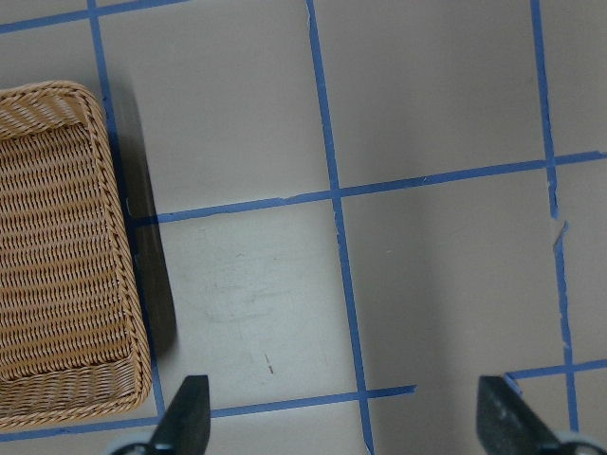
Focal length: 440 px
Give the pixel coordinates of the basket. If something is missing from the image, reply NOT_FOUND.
(58,238)
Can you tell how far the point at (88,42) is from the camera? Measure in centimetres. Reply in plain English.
Looking through the camera, the point at (88,42) is about 48.9 cm away.
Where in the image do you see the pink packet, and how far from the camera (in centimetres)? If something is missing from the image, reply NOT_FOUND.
NOT_FOUND
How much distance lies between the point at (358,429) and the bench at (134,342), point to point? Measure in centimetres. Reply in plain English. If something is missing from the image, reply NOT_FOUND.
NOT_FOUND
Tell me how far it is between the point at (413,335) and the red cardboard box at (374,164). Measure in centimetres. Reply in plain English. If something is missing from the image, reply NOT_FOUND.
NOT_FOUND
